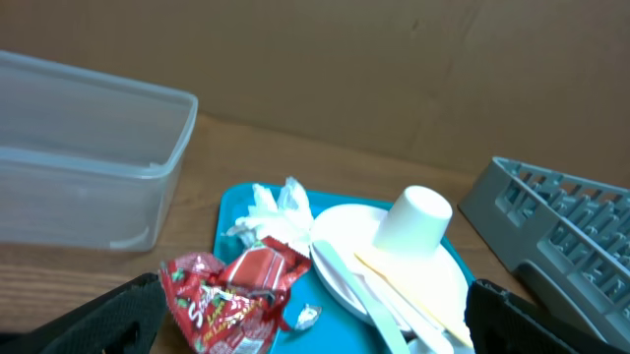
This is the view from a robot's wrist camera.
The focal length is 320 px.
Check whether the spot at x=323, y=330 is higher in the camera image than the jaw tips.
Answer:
No.
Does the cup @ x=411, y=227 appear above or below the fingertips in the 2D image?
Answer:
The cup @ x=411, y=227 appears above the fingertips in the 2D image.
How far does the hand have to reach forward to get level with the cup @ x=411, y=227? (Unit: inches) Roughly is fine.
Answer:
9 inches more.
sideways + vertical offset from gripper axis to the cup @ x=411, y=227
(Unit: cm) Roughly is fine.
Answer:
Shift 11 centimetres to the right and 13 centimetres down.
